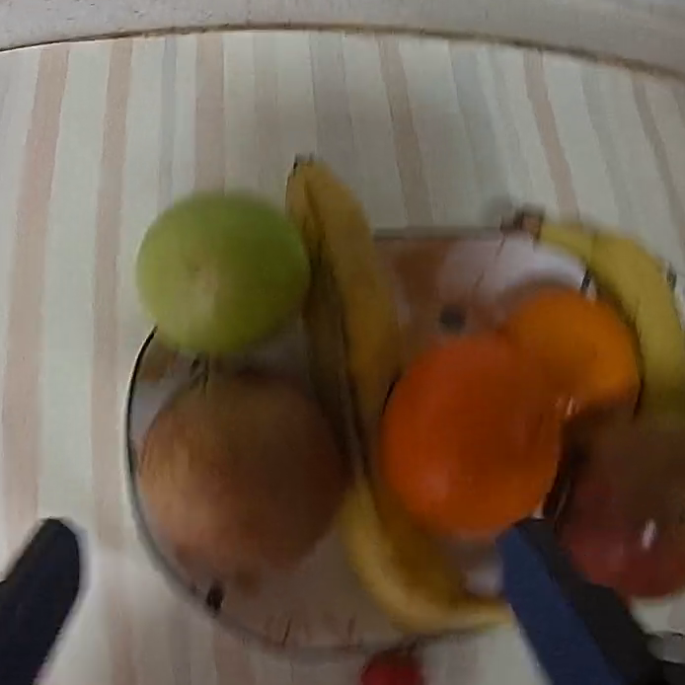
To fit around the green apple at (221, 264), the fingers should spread 5.1 centimetres.
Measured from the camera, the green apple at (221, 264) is 16.6 centimetres away.
